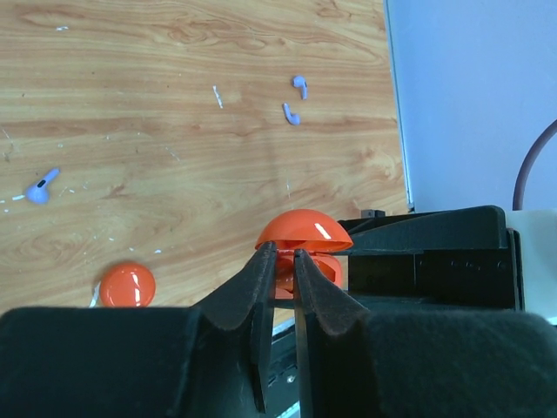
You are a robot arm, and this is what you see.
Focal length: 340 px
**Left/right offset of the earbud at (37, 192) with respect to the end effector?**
20.2 cm left

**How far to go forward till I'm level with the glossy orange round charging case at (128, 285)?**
About 6.3 cm

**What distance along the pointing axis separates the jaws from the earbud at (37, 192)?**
About 10.2 cm

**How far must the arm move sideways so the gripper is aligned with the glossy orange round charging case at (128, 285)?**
14.4 cm left

